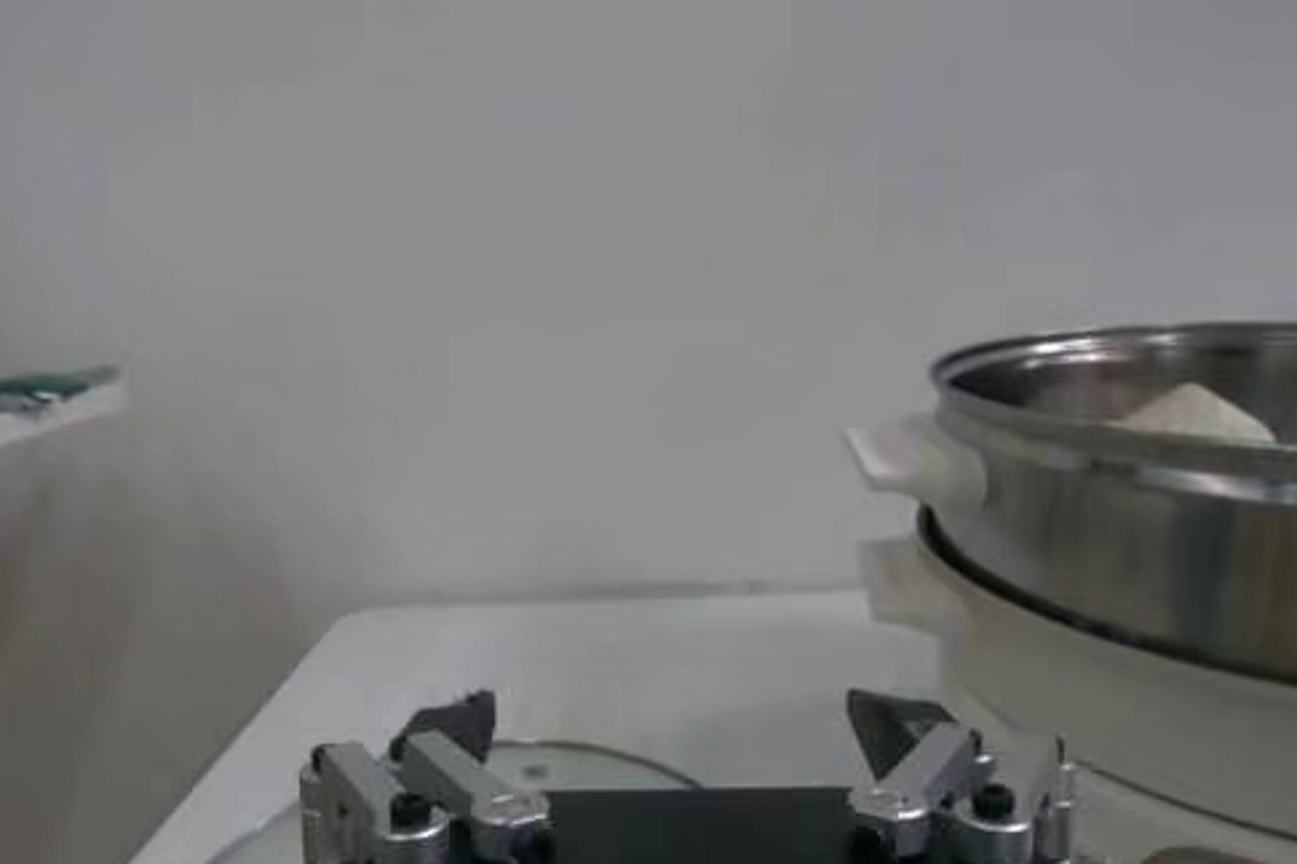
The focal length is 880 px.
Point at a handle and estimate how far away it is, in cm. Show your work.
Location: (915, 458)
Edges: (857, 462), (980, 462)
Size in pixels = 980 - 857 = 123 px
Physical size: about 4.8 cm
Distance = focal length * physical size / size in pixels = 880 * 4.8 / 123 = 34.3 cm
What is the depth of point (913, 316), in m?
0.645
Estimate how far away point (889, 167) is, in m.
0.616
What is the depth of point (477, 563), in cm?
72.5
